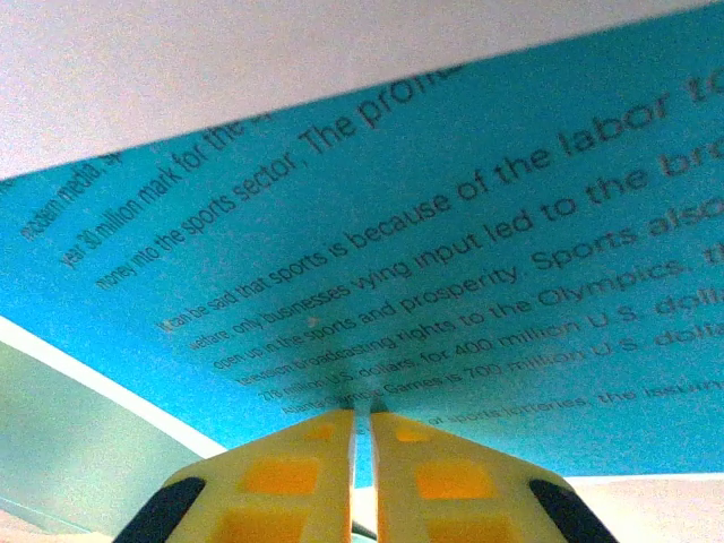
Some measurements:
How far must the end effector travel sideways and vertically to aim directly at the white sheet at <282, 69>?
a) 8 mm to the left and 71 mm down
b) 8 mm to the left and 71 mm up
b)
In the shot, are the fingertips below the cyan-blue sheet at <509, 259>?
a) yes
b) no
a)
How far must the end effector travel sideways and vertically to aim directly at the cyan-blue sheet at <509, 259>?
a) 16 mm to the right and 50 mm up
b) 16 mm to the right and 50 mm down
a)
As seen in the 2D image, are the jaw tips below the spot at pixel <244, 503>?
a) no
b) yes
a)
